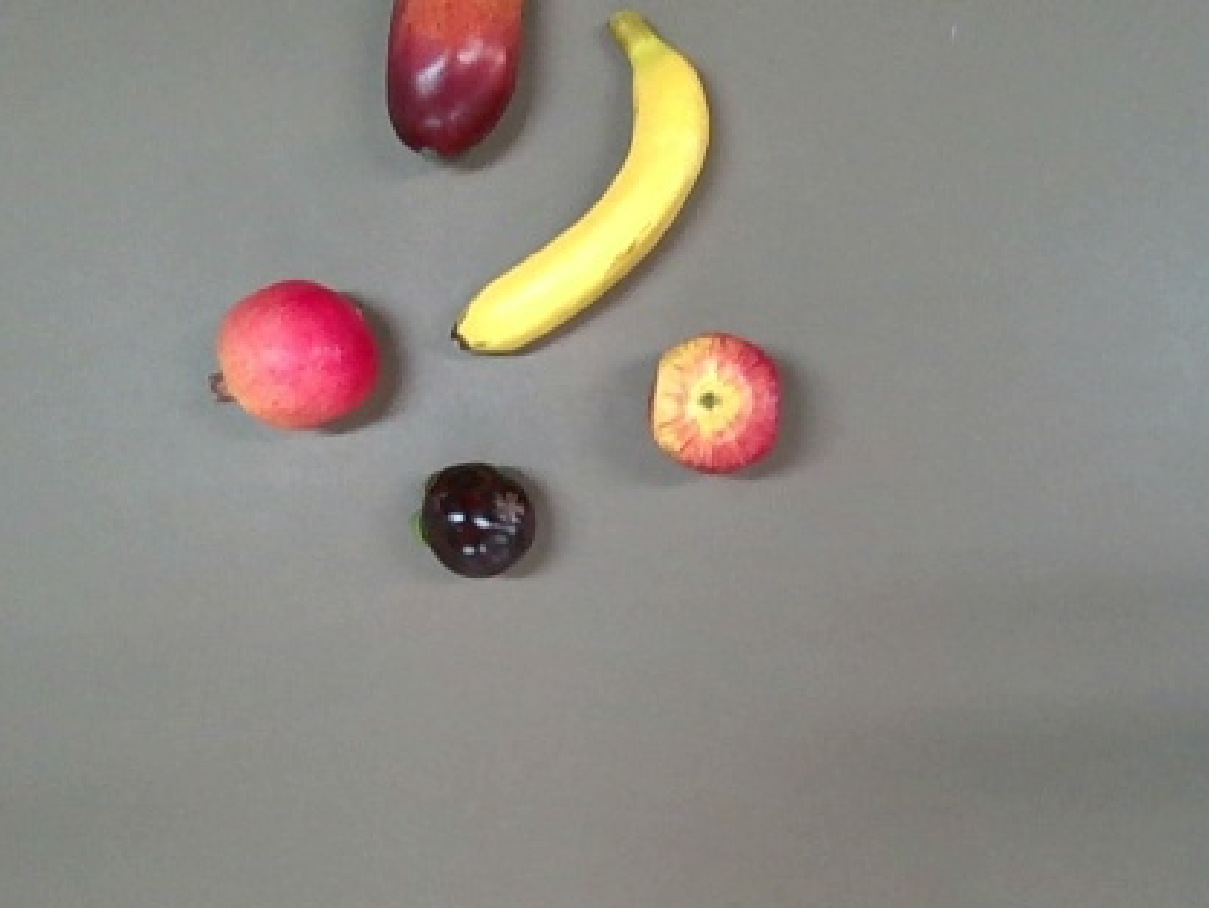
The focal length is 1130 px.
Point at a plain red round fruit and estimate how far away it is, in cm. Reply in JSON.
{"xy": [302, 362], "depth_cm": 55.8}
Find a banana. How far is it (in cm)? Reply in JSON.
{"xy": [629, 218], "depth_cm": 56.3}
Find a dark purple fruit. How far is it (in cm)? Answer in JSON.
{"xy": [475, 519], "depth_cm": 57.0}
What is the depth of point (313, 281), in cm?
61.7
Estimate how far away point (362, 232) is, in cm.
61.2
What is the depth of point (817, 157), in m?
0.59
